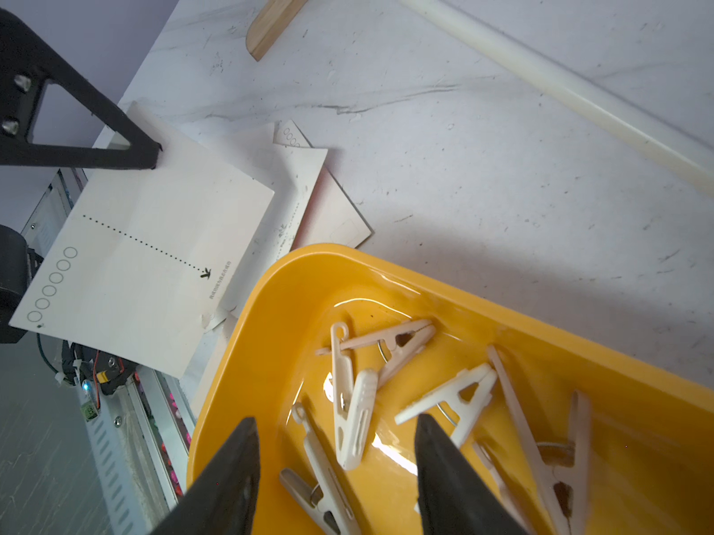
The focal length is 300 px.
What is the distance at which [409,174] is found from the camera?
0.705 feet

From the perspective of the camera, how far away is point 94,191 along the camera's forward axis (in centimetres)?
16.7

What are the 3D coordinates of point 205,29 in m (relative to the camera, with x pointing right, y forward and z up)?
(-0.196, 0.364, 0.286)

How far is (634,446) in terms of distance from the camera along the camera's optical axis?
145mm

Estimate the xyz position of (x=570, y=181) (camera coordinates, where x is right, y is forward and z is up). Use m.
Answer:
(0.118, 0.177, 0.045)

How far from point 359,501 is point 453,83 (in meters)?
0.263

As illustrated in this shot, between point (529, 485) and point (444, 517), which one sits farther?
point (529, 485)

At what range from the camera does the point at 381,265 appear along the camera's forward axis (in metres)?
0.139

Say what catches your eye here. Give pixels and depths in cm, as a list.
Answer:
- cream postcard [141,259]: 18.5 cm

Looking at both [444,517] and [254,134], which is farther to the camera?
[254,134]

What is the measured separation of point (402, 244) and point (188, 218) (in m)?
0.146

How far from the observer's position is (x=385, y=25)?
250 millimetres

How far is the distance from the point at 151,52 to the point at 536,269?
554 millimetres

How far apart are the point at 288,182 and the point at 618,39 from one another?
22.4 cm

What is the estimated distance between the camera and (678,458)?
5.49 inches

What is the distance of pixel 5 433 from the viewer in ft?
1.188

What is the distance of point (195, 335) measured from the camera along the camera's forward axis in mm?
206
